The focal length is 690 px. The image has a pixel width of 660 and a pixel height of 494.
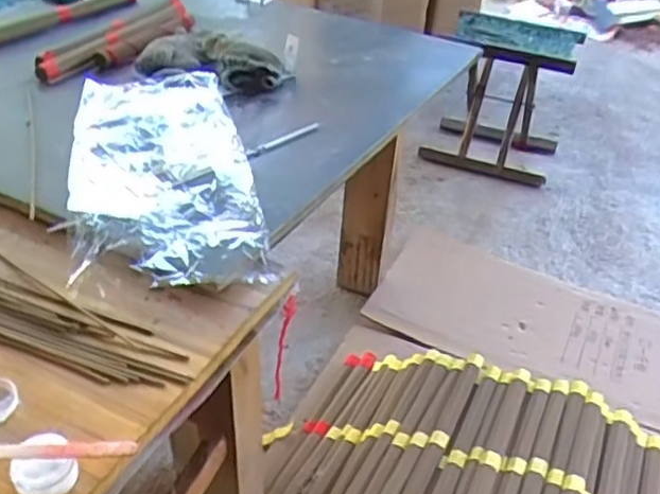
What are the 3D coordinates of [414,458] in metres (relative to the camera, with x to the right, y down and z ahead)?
(0.101, 0.253, 0.825)

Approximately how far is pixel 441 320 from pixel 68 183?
0.702 metres

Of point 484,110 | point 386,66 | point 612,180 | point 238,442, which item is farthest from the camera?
point 484,110

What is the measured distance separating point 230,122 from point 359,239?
1.520 feet

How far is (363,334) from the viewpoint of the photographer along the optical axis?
1138 mm

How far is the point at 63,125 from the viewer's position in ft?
2.457

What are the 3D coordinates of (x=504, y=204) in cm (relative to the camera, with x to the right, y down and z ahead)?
(38.6, -9.5, 151.8)

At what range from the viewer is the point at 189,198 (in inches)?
25.43

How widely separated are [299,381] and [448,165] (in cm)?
79.5

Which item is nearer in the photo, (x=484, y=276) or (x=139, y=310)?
(x=139, y=310)

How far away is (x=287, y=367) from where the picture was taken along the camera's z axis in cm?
109.6

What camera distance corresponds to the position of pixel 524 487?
30.42 inches

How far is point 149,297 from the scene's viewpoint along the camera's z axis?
57.4 centimetres

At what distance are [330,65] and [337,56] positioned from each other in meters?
0.030

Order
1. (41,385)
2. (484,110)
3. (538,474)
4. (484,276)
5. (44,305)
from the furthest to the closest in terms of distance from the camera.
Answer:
1. (484,110)
2. (484,276)
3. (538,474)
4. (44,305)
5. (41,385)

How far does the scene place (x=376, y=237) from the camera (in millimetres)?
1201

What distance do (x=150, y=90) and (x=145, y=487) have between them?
0.513 meters

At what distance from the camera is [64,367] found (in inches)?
19.95

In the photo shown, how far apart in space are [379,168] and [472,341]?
0.331 m

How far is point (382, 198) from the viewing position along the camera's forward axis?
1.135 metres

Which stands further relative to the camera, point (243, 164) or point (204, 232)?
point (243, 164)

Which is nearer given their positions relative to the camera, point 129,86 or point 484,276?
point 129,86

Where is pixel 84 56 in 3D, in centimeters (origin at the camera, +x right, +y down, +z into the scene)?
(-33.1, -25.6, 92.2)
